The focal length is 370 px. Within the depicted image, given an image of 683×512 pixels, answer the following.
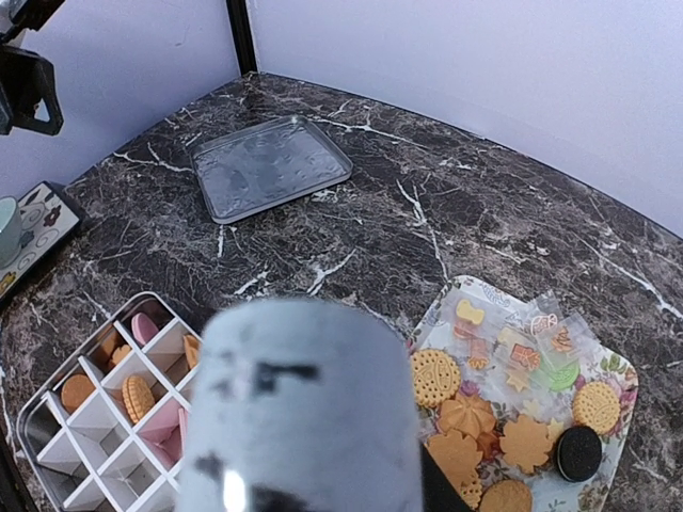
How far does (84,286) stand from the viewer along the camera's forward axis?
1.191ft

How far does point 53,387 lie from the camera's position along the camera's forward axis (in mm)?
232

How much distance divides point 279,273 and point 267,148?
22.2 centimetres

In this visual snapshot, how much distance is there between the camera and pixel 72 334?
321 millimetres

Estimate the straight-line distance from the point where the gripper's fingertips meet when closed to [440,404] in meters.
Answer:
0.191

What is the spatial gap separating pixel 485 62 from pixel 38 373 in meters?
0.686

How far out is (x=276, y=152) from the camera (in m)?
0.492

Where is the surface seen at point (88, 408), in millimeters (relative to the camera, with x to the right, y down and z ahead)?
(-190, 118, 225)

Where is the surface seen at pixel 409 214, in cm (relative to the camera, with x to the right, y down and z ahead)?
(8.7, -4.6, 40.2)

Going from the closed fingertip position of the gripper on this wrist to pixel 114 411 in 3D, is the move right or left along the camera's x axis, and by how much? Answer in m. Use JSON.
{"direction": "left", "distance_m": 0.161}

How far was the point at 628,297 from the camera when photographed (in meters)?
0.308

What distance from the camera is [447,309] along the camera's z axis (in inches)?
12.20

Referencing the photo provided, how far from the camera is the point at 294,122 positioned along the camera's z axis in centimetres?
54.1

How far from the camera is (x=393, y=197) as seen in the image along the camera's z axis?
421mm

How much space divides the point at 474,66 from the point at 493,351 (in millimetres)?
405

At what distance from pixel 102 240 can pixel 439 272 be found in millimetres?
407

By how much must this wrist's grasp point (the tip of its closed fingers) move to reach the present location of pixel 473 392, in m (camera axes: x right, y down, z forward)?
(0.112, 0.056, 0.169)

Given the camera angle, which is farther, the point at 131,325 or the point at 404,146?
the point at 404,146

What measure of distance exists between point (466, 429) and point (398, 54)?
21.15 inches

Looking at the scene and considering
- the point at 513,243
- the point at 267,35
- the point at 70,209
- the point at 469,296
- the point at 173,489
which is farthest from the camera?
the point at 267,35

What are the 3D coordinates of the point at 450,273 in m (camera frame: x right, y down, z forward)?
(0.117, 0.017, 0.347)

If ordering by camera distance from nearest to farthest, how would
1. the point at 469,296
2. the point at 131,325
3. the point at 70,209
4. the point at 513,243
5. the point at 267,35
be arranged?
the point at 131,325 → the point at 469,296 → the point at 513,243 → the point at 70,209 → the point at 267,35

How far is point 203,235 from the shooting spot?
1.318 ft

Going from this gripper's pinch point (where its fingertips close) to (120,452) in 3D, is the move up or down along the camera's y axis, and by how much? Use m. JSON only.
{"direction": "down", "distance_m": 0.086}

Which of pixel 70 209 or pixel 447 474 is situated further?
pixel 70 209

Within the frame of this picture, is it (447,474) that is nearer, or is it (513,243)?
(447,474)

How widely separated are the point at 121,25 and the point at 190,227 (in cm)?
43.4
